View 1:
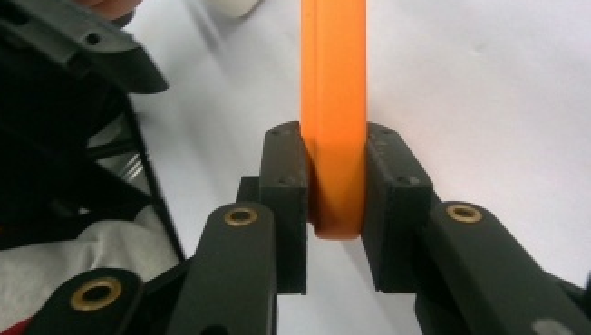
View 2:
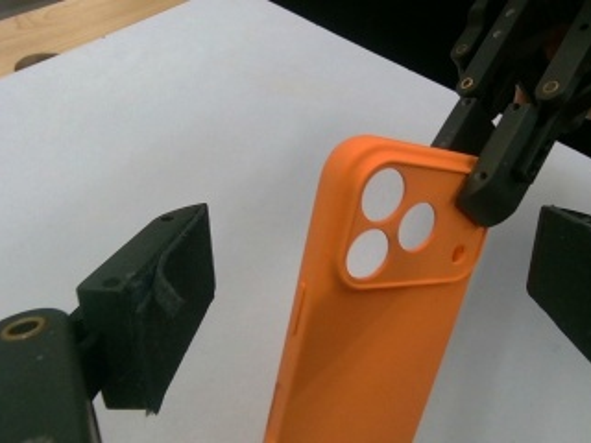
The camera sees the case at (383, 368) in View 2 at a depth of 0.146 m.
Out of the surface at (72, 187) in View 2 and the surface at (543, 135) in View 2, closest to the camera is the surface at (543, 135) in View 2.
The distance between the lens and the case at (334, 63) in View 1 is 0.081 m.
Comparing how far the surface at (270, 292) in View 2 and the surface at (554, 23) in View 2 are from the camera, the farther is the surface at (270, 292) in View 2.
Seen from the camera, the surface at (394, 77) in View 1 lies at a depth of 0.251 m.
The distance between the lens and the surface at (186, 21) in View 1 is 0.404 m.
